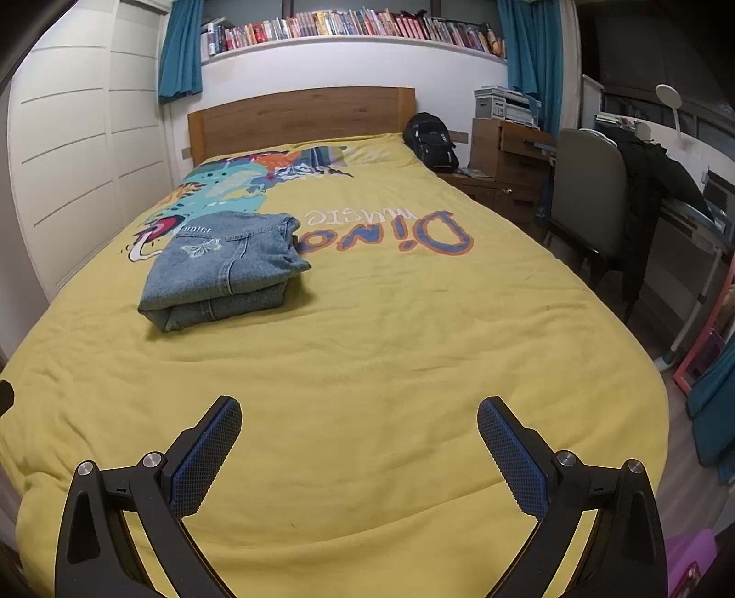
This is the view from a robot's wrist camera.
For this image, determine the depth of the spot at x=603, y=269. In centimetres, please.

75.6 cm

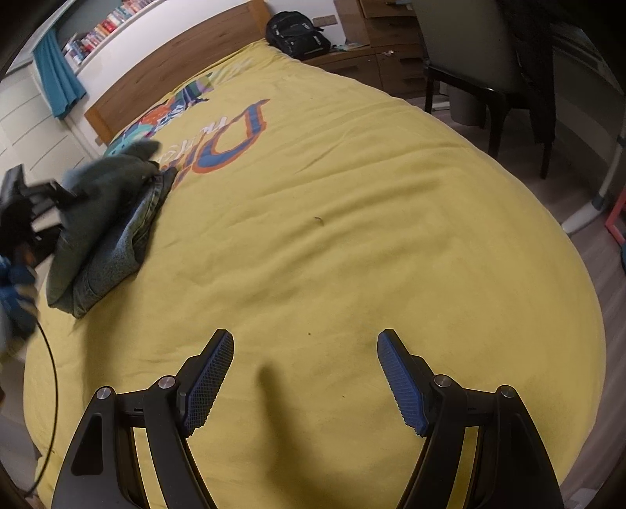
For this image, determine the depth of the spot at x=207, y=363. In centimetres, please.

8.6 cm

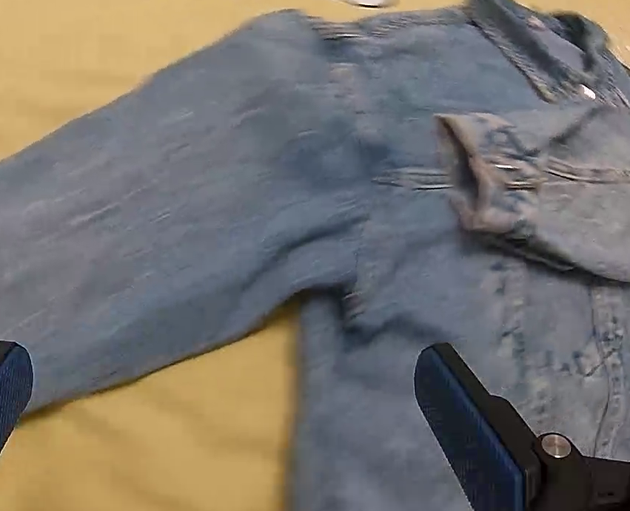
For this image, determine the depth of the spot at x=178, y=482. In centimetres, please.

17.3 cm

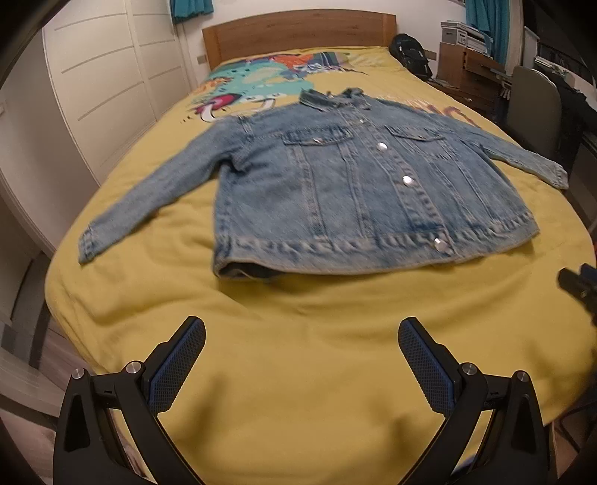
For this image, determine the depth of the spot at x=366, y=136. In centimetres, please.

38.4 cm

